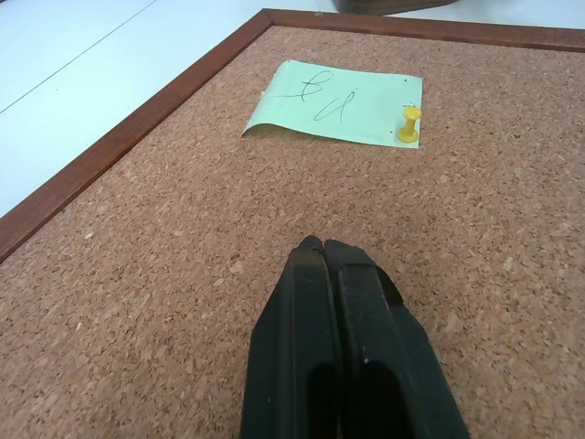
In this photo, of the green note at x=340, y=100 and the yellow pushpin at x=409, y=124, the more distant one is the green note.
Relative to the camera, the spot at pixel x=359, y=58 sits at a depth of 7.1 inches.
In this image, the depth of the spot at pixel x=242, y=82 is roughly 7.1 inches.
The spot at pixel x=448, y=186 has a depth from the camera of 4.7 inches.
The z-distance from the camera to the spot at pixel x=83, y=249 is 4.8 inches.
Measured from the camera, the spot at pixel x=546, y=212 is 4.2 inches away.
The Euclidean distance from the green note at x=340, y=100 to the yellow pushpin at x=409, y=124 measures 1.5 inches.
